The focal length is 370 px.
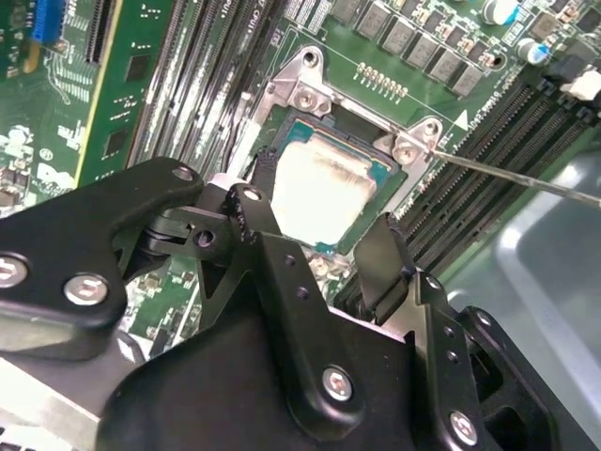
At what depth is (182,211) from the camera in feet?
0.313

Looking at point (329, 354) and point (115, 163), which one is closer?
point (329, 354)

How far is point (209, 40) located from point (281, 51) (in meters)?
0.026

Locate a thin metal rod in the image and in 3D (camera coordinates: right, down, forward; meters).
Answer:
(526, 179), at (0.097, -0.019, 0.157)

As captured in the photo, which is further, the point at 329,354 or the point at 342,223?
the point at 342,223

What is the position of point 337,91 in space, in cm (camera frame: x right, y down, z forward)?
(1.5, -5.1, 14.3)

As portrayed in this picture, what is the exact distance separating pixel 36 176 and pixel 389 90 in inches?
6.19

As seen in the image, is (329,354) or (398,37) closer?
(329,354)

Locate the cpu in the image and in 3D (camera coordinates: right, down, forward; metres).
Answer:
(324, 188), at (0.011, -0.015, 0.158)

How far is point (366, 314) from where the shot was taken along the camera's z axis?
0.413ft

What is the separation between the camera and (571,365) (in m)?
0.129

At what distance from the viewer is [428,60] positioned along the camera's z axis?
0.134m

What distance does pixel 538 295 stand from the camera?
0.499ft

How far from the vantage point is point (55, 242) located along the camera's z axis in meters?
0.064

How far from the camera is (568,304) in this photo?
0.140 m

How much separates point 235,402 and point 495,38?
0.144m

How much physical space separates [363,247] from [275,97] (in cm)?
6.8

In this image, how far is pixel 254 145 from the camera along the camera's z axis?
0.155 meters

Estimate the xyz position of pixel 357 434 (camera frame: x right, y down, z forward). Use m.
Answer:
(0.010, 0.036, 0.062)
